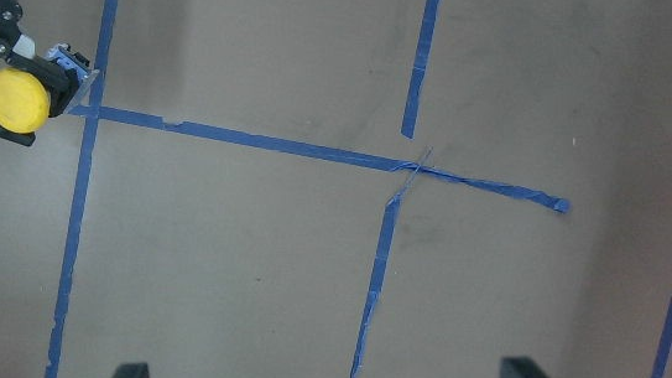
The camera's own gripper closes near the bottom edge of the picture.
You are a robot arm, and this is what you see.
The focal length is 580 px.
Question: How much left-right adjustment before the fingers are lined up with the yellow cap? Report lengths in centimeters. Roughly is fine.
Answer: 16 cm left

Question: In the approach direction, what's the distance between the fingertips and the yellow cap? Report lengths in centimeters. Roughly is fine.
Answer: 17 cm

